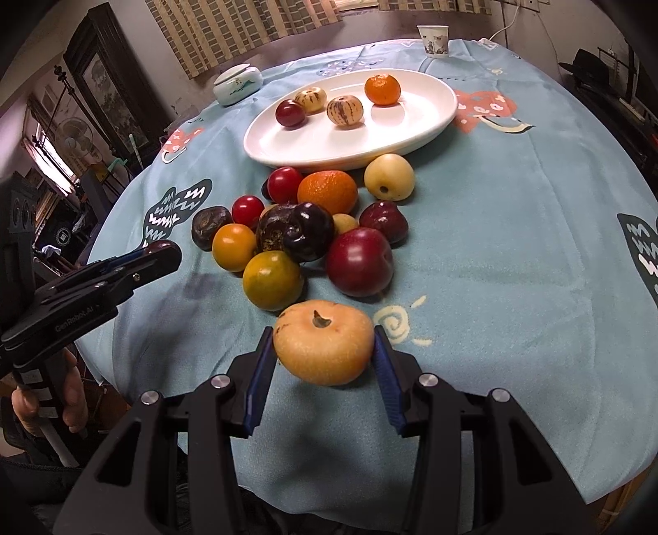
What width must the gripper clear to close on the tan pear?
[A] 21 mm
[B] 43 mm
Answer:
[B]
